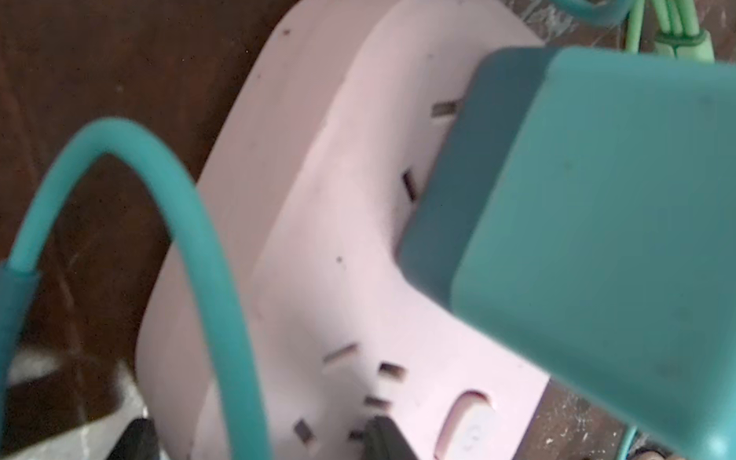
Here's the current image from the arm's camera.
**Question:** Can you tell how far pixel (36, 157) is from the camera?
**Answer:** about 0.076 m

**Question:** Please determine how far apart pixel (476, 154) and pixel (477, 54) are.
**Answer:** about 0.017 m

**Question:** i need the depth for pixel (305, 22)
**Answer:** about 0.085 m

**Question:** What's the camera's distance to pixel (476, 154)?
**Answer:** about 0.086 m

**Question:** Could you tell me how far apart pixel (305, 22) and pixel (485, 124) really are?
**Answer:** about 0.033 m

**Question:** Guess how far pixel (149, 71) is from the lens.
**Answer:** about 0.083 m

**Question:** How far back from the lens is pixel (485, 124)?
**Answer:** about 0.086 m

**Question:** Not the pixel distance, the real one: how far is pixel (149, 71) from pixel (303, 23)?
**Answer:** about 0.028 m

